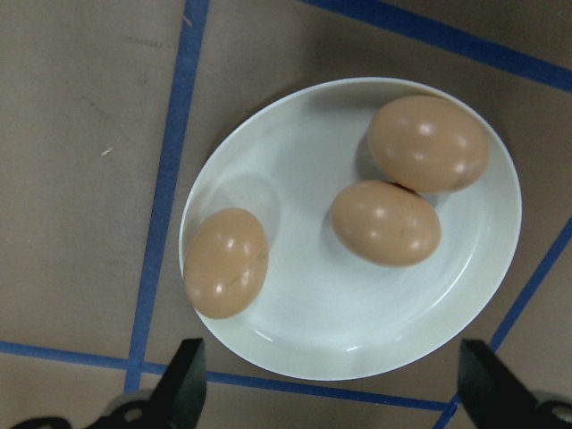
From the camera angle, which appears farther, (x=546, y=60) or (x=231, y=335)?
(x=231, y=335)

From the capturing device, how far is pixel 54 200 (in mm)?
215

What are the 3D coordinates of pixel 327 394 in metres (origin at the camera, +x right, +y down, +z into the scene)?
(0.027, 0.130, 0.299)

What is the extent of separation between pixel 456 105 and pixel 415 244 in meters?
0.07

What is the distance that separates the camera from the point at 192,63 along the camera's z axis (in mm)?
190

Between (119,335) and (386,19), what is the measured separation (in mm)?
235

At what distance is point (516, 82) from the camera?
0.21 m

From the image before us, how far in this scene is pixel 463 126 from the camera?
0.592 ft

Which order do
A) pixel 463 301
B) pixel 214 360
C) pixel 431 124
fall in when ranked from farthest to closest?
pixel 214 360 > pixel 463 301 > pixel 431 124

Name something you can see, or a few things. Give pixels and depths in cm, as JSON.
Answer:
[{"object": "eggs", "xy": [387, 222], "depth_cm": 18.9}, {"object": "plate", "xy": [464, 294], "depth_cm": 25.4}]

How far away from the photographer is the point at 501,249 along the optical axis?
0.769 ft

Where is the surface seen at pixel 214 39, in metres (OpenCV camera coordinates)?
(-0.034, -0.079, 0.186)

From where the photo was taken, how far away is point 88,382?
27.5 cm

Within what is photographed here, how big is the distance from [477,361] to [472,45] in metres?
0.15

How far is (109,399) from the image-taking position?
284mm

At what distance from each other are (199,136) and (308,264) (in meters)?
0.10

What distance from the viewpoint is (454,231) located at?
238 mm

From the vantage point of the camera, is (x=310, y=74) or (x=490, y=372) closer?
(x=490, y=372)
